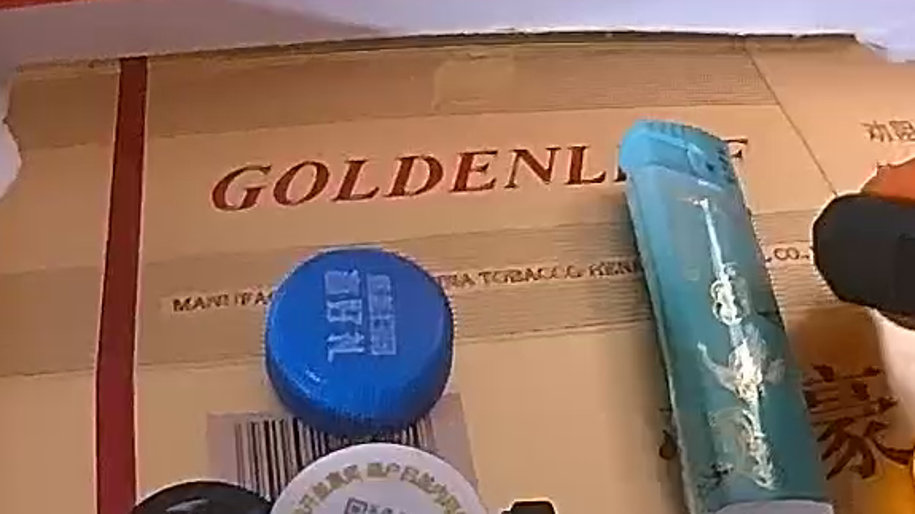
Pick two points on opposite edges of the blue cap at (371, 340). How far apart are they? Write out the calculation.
Actual size: about 2.9 cm
Edges: (264, 340), (452, 340)
Size in the image = 452 - 264 = 188 px
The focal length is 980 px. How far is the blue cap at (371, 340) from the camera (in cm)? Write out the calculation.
Distance = focal length * actual size / size in the image = 980 * 2.9 / 188 = 15.1 cm
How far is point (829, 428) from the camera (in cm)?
15.8
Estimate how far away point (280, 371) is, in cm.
15.0
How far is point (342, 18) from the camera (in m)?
0.214
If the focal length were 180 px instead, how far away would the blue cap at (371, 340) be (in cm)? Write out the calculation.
Distance = focal length * actual size / size in the image = 180 * 2.9 / 188 = 2.8 cm
